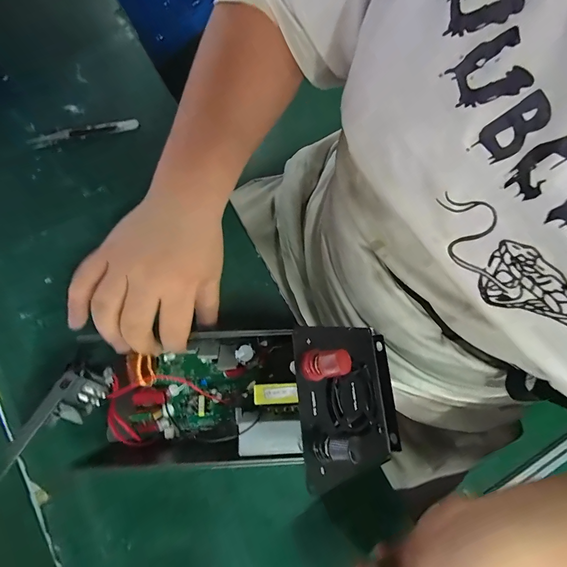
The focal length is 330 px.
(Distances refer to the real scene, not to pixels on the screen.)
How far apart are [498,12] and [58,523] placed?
47.8 centimetres

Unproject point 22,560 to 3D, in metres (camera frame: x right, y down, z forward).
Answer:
(-0.519, 0.549, 0.647)

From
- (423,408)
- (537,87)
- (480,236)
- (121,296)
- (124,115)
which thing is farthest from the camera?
(124,115)

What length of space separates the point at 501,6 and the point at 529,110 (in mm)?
50

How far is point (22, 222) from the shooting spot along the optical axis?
0.337 m

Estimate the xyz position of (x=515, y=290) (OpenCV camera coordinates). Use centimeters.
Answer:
(14.2, 0.4, 20.0)

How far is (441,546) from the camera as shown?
0.219 m

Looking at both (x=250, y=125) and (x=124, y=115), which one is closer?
(x=250, y=125)

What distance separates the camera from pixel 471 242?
0.700ft

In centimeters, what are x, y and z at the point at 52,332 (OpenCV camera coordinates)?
(-22.4, 4.8, 31.6)

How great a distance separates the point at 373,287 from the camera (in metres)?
0.309

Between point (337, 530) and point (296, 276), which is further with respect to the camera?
point (296, 276)

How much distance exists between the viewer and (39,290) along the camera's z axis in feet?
1.091

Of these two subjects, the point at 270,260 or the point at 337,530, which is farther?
the point at 270,260

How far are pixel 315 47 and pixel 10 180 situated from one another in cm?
33.1

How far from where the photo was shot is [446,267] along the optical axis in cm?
24.1

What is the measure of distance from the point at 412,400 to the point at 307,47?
0.402m

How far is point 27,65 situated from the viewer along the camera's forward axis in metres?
0.392

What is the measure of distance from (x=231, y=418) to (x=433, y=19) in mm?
321

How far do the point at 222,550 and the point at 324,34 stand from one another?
45.0cm

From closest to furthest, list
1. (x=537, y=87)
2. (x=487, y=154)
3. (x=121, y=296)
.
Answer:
1. (x=537, y=87)
2. (x=487, y=154)
3. (x=121, y=296)

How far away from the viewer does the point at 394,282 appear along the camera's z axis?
11.42 inches

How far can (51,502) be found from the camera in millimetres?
293
